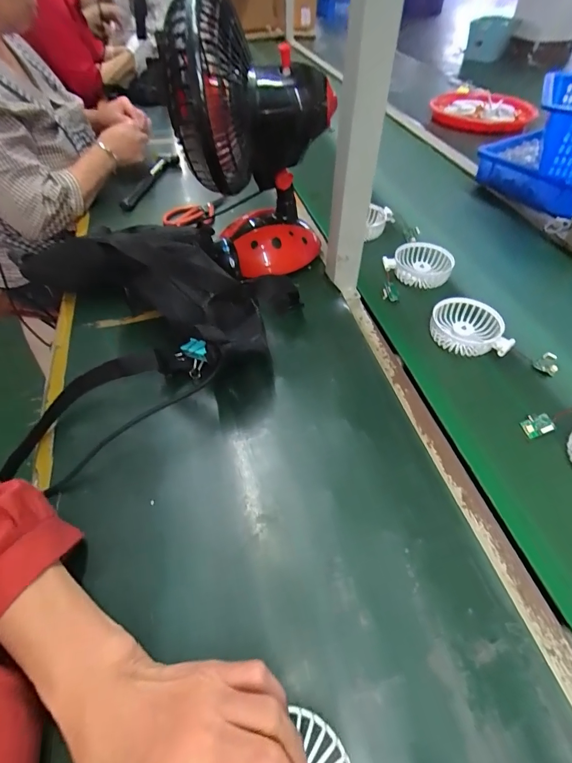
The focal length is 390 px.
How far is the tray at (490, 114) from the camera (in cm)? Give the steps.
Opposite edges: (429, 104), (536, 118)
Real size ≈ 30.7 cm
Apparent size = sqrt((536 - 429)^2 + (118 - 104)^2) = 108 px
Distance from the camera = focal length * real size / apparent size = 390 * 30.7 / 108 = 110.9 cm
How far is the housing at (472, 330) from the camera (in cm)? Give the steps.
Opposite edges: (429, 320), (515, 341)
Real size ≈ 11.8 cm
Apparent size = sqrt((515 - 429)^2 + (341 - 320)^2) = 89 px
Distance from the camera = focal length * real size / apparent size = 390 * 11.8 / 89 = 51.7 cm
